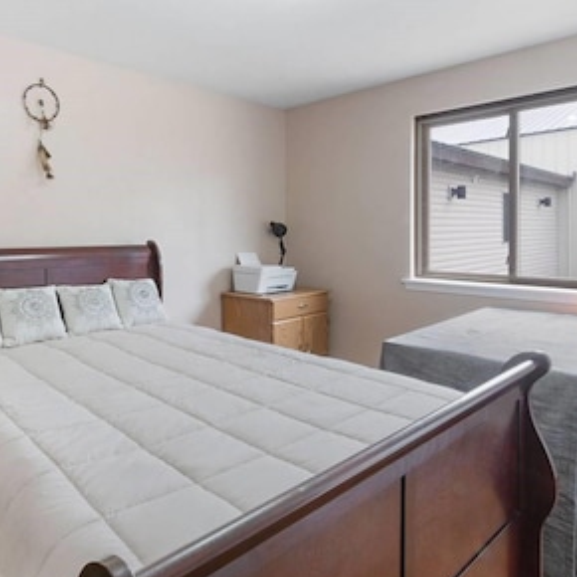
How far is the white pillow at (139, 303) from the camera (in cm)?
302.9
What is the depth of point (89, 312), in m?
2.818
